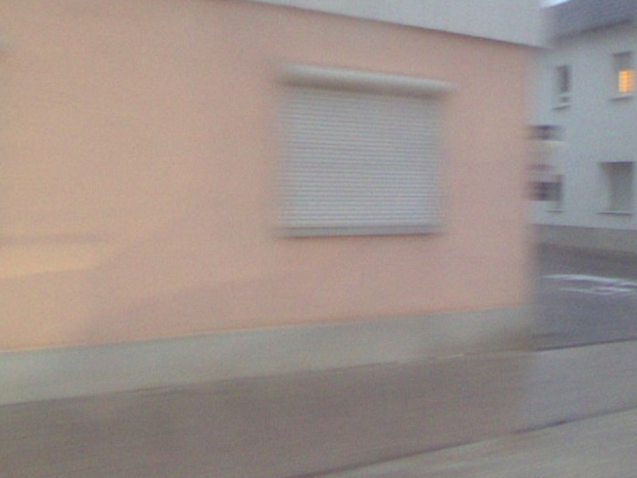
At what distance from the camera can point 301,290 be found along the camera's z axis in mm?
7786

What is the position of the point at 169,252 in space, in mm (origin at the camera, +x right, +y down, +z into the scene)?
(-1066, 89, 7179)

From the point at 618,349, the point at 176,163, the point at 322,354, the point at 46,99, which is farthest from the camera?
the point at 618,349

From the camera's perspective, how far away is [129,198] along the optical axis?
6.99 meters

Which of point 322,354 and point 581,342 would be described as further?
point 581,342

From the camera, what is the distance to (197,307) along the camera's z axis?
732cm

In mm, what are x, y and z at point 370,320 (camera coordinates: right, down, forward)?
(447, 650, 8084)

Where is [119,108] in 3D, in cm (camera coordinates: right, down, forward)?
(-137, -88, 691)

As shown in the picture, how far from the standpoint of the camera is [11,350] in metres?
6.54

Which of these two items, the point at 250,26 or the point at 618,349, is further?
the point at 618,349

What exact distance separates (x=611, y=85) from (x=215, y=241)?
21.7 m

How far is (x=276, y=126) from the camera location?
7609mm

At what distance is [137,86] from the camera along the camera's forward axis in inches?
274

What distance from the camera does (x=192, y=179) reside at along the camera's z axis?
23.8 ft

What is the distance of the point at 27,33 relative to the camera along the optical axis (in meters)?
6.51

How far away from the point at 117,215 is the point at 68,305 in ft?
2.26

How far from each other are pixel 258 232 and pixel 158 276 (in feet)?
2.90

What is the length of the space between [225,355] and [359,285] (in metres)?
1.34

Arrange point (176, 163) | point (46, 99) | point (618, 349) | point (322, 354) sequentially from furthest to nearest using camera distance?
1. point (618, 349)
2. point (322, 354)
3. point (176, 163)
4. point (46, 99)

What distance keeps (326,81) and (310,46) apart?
30 cm

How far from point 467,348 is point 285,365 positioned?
1.90 m

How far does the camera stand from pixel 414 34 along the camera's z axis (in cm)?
830

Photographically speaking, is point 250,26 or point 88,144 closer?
point 88,144
